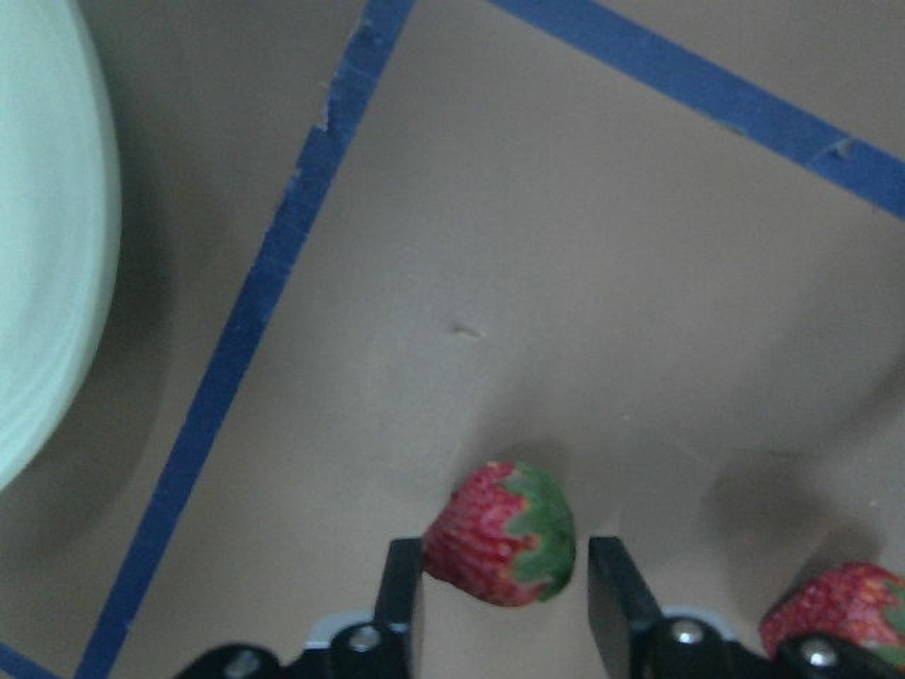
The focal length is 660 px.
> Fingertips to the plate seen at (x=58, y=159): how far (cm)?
Roughly 14.5 cm.
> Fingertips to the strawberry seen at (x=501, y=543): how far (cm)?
Roughly 2.4 cm.
